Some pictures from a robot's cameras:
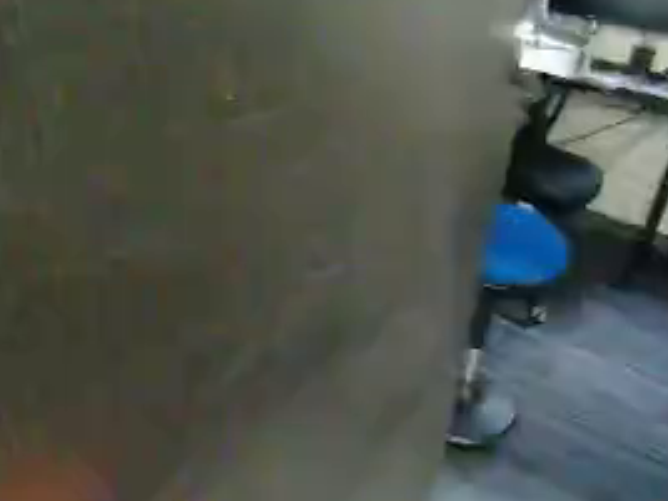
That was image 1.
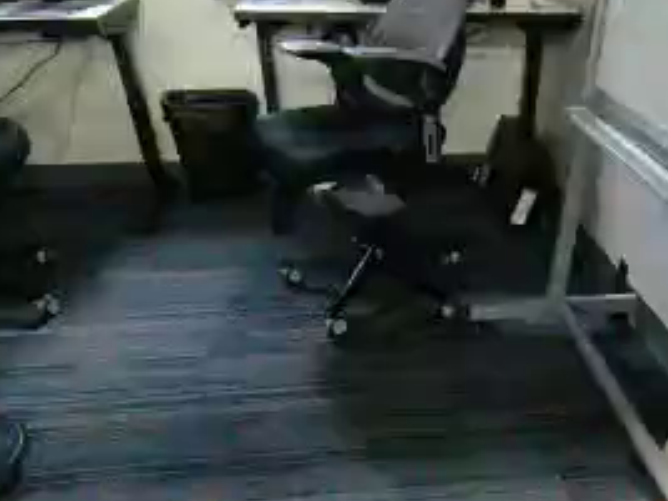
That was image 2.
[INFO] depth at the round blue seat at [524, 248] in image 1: 4 feet
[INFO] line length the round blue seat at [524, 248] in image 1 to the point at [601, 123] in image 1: 6 feet
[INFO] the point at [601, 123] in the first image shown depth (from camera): 10 feet
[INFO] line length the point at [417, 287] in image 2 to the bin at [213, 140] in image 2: 4 feet
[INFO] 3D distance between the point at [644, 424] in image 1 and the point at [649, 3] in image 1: 6 feet
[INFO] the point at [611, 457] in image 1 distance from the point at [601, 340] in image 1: 2 feet
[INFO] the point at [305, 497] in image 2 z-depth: 4 feet
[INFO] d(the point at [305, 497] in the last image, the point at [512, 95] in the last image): 7 feet
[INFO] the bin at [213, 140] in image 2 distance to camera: 9 feet
